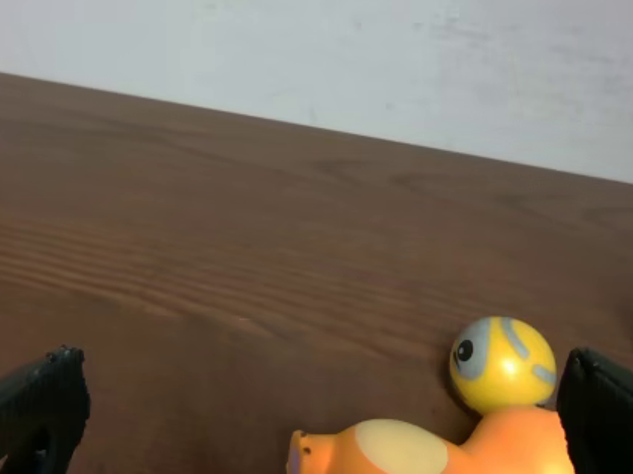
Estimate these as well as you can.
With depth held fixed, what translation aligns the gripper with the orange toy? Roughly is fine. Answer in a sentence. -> I'd say 88 millimeters to the right and 116 millimeters down.
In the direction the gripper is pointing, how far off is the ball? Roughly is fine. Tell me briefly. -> Approx. 130 millimeters.
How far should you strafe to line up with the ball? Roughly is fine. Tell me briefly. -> Close to 99 millimeters to the right.
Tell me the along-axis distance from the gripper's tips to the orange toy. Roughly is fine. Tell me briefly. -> Roughly 74 millimeters ahead of the tips.
